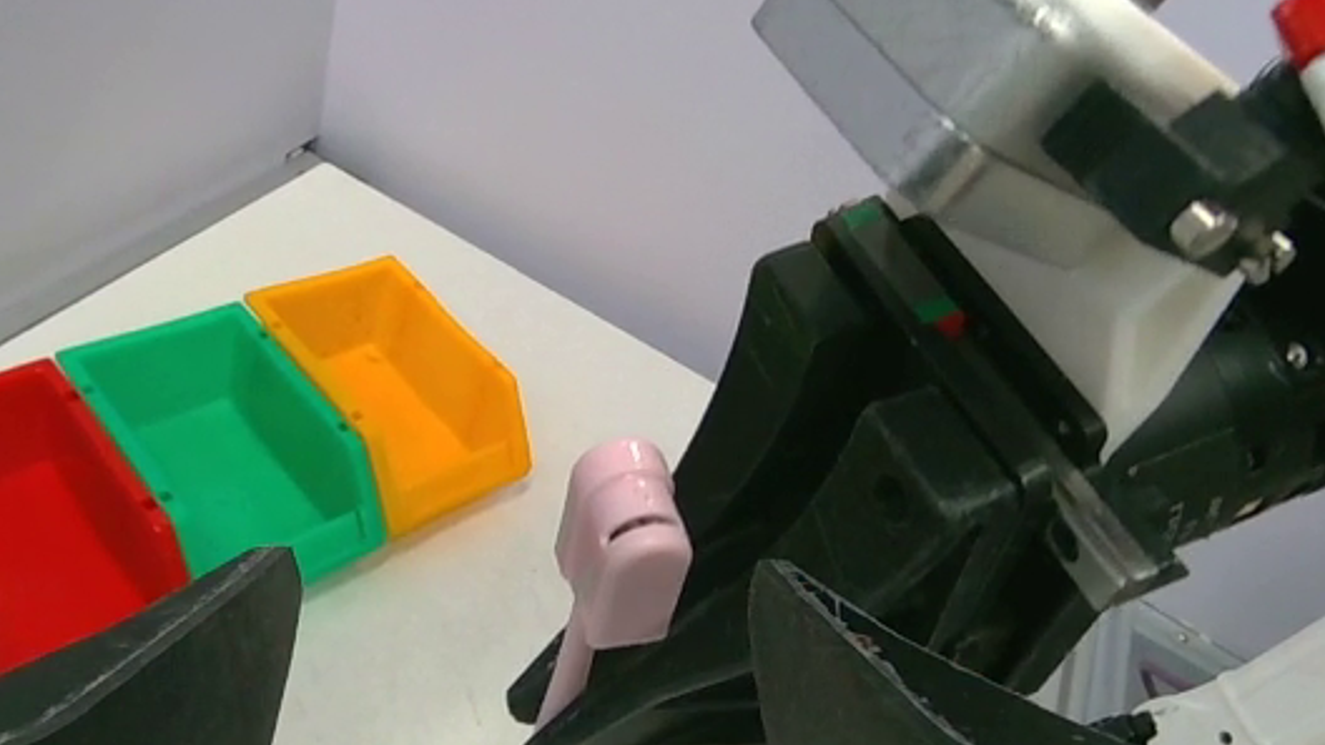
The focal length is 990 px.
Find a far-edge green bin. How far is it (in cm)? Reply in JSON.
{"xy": [247, 457], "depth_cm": 64.9}
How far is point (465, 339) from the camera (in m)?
0.669
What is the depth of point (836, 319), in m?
0.156
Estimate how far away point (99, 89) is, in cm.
66.8
